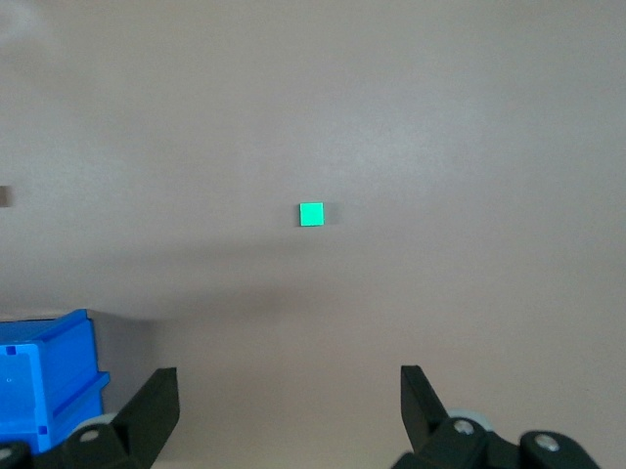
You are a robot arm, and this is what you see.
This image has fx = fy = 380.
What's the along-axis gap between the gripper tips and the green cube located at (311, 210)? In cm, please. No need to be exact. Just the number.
43
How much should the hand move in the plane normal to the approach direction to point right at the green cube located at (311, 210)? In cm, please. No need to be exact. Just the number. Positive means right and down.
1, -5
